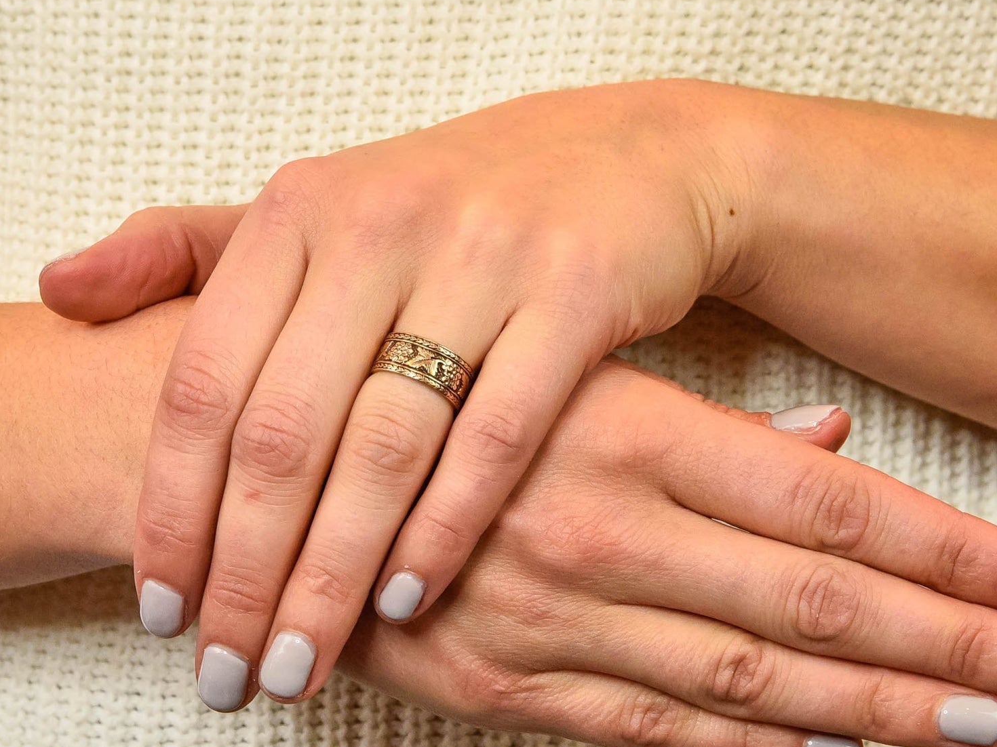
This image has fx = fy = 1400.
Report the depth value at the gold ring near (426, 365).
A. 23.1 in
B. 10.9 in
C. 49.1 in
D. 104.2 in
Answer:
B. 10.9 in
